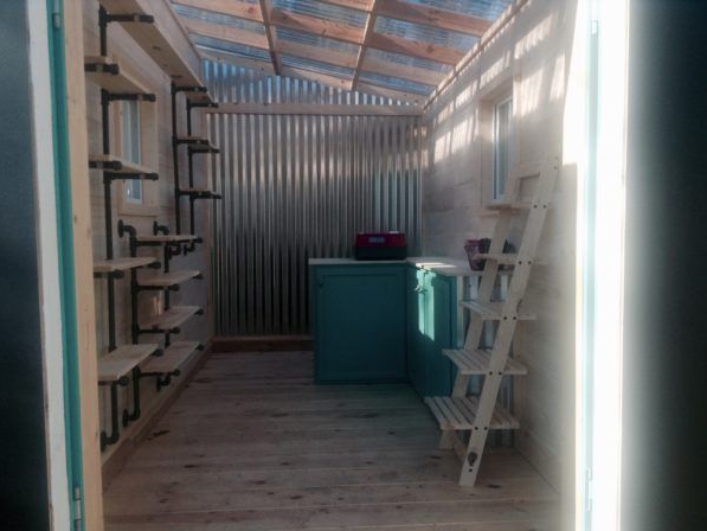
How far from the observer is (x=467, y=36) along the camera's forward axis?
4.09 meters

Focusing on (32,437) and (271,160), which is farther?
(271,160)

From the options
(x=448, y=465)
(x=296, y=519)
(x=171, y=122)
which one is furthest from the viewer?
(x=171, y=122)

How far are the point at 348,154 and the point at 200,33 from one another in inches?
66.5

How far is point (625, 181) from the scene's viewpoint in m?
1.54

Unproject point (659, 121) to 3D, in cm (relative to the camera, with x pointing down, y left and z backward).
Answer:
(-33, -69, -151)

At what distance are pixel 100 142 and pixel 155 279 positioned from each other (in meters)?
0.85

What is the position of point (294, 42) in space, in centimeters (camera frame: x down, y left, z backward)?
(-173, 46, -516)

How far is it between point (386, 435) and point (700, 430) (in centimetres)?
236

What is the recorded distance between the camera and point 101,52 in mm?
2966

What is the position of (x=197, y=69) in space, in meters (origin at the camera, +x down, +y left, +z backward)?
(-1.65, 1.32, -5.63)

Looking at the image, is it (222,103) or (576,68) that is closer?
(576,68)

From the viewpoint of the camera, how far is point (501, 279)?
3478 millimetres

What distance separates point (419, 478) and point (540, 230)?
126cm

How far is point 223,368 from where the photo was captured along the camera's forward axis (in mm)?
5517

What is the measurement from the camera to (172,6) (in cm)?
440

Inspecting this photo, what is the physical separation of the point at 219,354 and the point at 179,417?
1.96 meters

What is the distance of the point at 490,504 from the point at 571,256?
1.09 metres

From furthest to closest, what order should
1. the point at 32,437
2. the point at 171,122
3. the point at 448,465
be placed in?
the point at 171,122 → the point at 448,465 → the point at 32,437

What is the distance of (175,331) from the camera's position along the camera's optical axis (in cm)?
379

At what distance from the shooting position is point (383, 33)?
438 cm

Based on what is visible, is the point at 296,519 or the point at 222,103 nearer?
the point at 296,519

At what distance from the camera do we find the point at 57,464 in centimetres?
155
